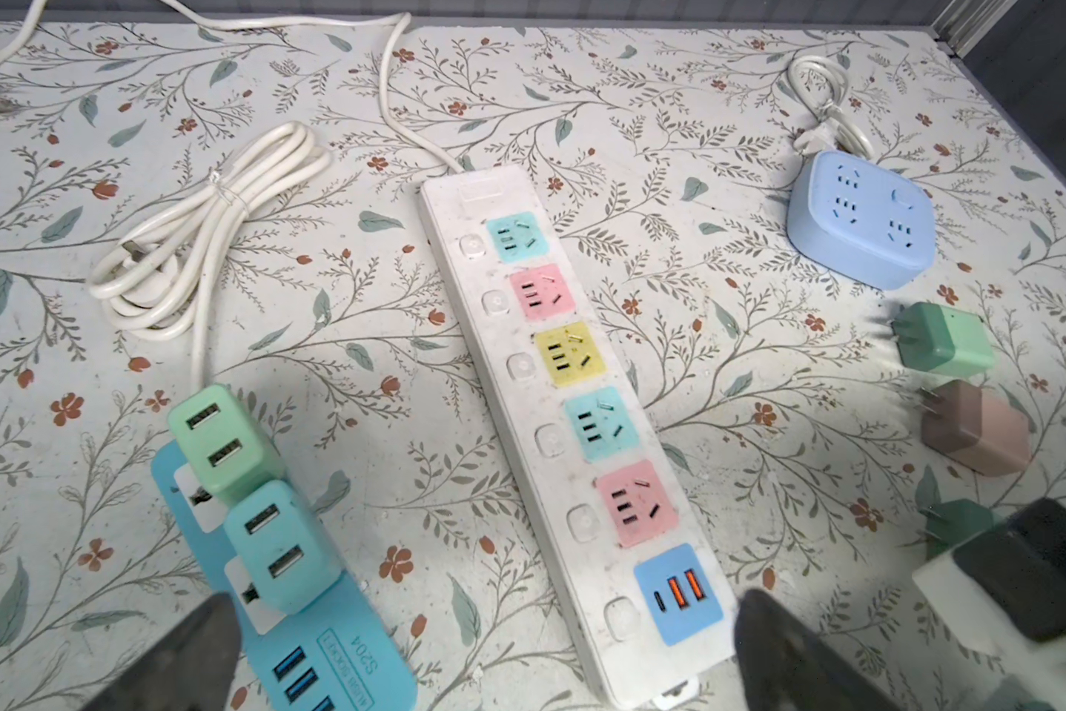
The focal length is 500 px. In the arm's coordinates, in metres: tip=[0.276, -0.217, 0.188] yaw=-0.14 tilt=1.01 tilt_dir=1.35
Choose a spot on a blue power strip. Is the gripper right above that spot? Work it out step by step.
Blue power strip: pixel (339, 682)
Where the gripper would land: (438, 646)
Offset right in the picture ≈ -0.042 m
Offset up in the picture ≈ -0.012 m
Picture right, in the arm's axes = (cos(yaw), sin(yaw)) = (cos(-0.14), sin(-0.14)) = (0.990, -0.140)
Picture up, in the arm's axes = (-sin(yaw), cos(yaw)) = (0.140, 0.990)
Move = offset right · picture right + offset up · picture up = -0.042 · (0.990, -0.140) + (-0.012) · (0.140, 0.990) = (-0.043, -0.006) m
Goal = tip + move = (0.276, -0.217) + (-0.043, -0.006) = (0.233, -0.223) m
Distance to move = √((-0.043)² + (-0.006)²) = 0.043 m
Lined up (within 0.02 m)? 0.043 ≥ 0.02, so no
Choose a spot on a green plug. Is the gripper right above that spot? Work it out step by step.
Green plug: pixel (941, 336)
Where the gripper would land: (438, 646)
Offset right in the picture ≈ 0.332 m
Offset up in the picture ≈ 0.166 m
Picture right, in the arm's axes = (cos(yaw), sin(yaw)) = (cos(-0.14), sin(-0.14)) = (0.990, -0.140)
Picture up, in the arm's axes = (-sin(yaw), cos(yaw)) = (0.140, 0.990)
Move = offset right · picture right + offset up · picture up = 0.332 · (0.990, -0.140) + 0.166 · (0.140, 0.990) = (0.352, 0.118) m
Goal = tip + move = (0.276, -0.217) + (0.352, 0.118) = (0.628, -0.099) m
Distance to move = √(0.352² + 0.118²) = 0.371 m
Lined up (within 0.02 m)? 0.371 ≥ 0.02, so no
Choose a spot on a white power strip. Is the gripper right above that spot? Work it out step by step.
White power strip: pixel (635, 571)
Where the gripper would land: (438, 646)
Offset right in the picture ≈ 0.094 m
Offset up in the picture ≈ 0.028 m
Picture right, in the arm's axes = (cos(yaw), sin(yaw)) = (cos(-0.14), sin(-0.14)) = (0.990, -0.140)
Picture up, in the arm's axes = (-sin(yaw), cos(yaw)) = (0.140, 0.990)
Move = offset right · picture right + offset up · picture up = 0.094 · (0.990, -0.140) + 0.028 · (0.140, 0.990) = (0.097, 0.015) m
Goal = tip + move = (0.276, -0.217) + (0.097, 0.015) = (0.373, -0.202) m
Distance to move = √(0.097² + 0.015²) = 0.098 m
Lined up (within 0.02 m)? 0.098 ≥ 0.02, so no
